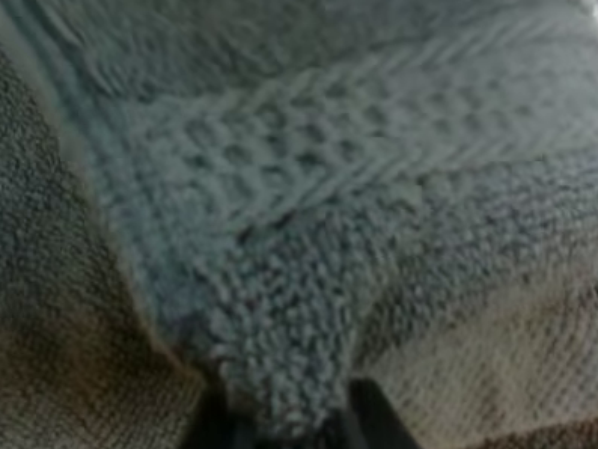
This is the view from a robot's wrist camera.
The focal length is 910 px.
How far does point (x=59, y=50) lie from the point of view of this shot? In millimetres, please. Just the number.
Answer: 150
Depth check: which is nearer the camera, point (x=62, y=3) or point (x=107, y=445)?
Answer: point (x=62, y=3)
Estimate the camera's range to point (x=89, y=395). In millimetres, please. Just the number.
Answer: 174
